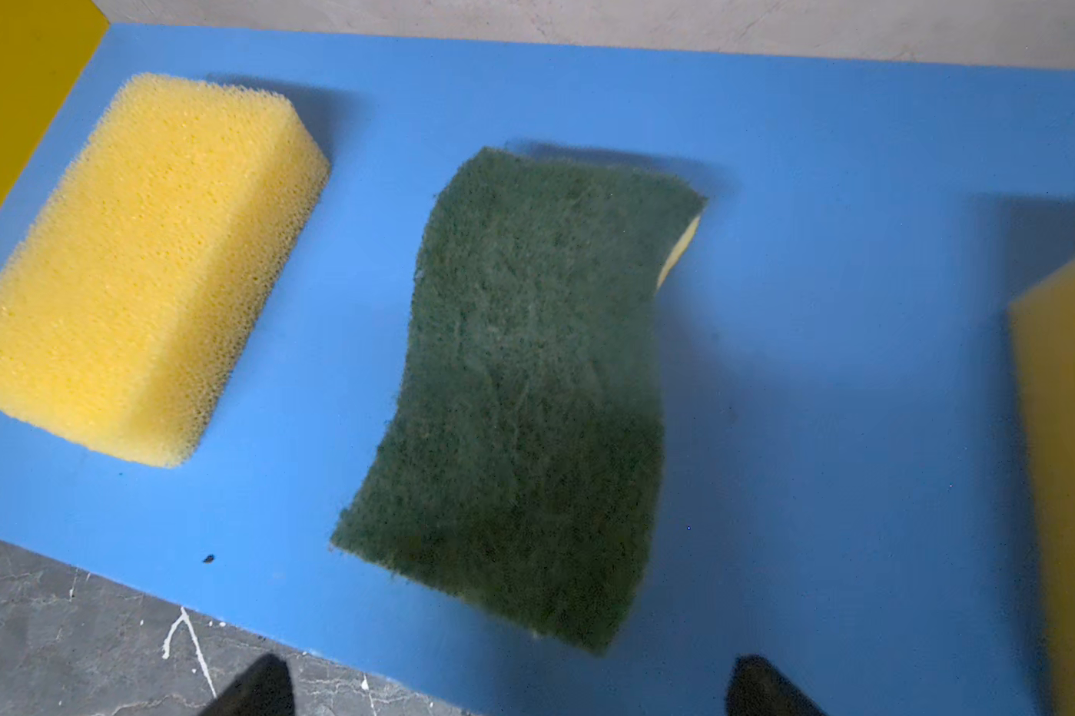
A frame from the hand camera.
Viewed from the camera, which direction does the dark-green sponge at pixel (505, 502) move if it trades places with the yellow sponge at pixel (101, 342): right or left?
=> Left.
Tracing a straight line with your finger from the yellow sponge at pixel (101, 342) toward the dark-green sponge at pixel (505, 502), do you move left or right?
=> Right.
